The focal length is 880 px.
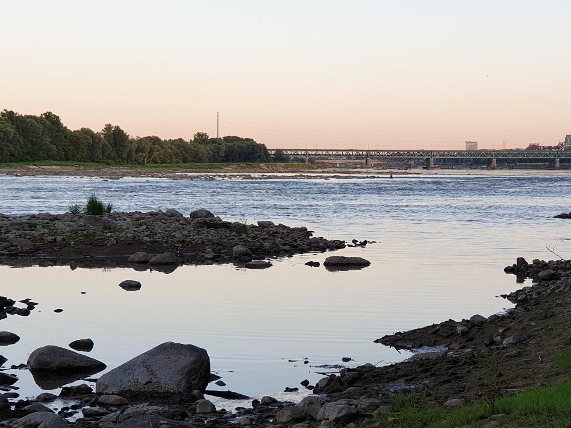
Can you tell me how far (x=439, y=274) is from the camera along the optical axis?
2285 cm

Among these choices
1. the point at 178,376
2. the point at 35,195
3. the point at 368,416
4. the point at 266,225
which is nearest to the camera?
the point at 368,416

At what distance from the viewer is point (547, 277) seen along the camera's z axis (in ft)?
66.8

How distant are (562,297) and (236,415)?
759 cm

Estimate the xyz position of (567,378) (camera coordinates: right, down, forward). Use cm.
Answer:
(304, 177, 929)

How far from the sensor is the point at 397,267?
24.6m

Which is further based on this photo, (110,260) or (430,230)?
(430,230)

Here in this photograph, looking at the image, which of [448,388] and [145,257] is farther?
[145,257]

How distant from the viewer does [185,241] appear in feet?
96.5

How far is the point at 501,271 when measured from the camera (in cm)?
2341

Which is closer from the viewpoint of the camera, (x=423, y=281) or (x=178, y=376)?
(x=178, y=376)

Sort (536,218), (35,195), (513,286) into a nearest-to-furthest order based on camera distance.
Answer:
1. (513,286)
2. (536,218)
3. (35,195)

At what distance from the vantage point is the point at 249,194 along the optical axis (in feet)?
258

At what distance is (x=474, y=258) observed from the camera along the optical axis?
2704cm

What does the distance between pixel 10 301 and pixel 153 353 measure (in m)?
7.75

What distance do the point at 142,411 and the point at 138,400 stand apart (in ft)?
3.48

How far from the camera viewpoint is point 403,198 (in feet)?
238

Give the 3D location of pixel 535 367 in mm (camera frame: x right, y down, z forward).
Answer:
(2994, 1836, 10343)

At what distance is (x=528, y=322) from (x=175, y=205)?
4667cm

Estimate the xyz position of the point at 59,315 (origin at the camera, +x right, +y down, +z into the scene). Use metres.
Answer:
(-4.41, 1.98, 17.09)

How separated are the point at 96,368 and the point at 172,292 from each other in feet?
25.8

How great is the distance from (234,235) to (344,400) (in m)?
21.9

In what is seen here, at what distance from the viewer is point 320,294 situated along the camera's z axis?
1947 centimetres
